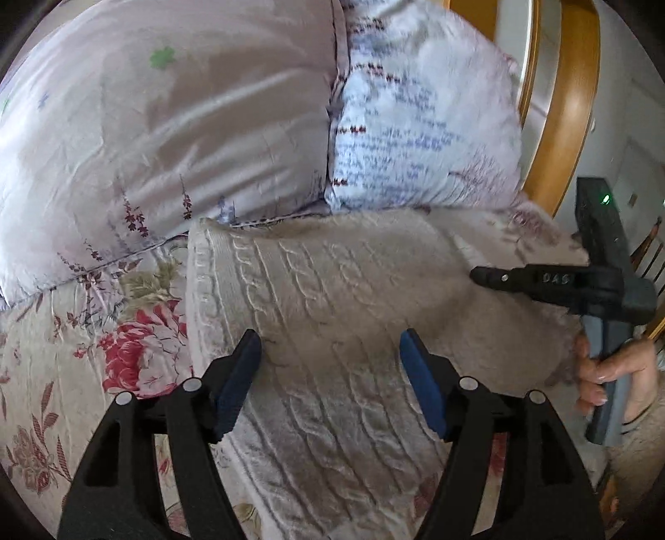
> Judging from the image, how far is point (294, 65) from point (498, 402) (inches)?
Around 12.0in, point to point.
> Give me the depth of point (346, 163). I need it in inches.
It's about 11.0in away.
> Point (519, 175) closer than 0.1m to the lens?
No
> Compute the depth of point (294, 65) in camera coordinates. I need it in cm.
Depth: 19.9cm.
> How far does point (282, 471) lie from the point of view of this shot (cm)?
Maybe 8.3cm.
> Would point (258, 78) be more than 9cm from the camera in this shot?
Yes
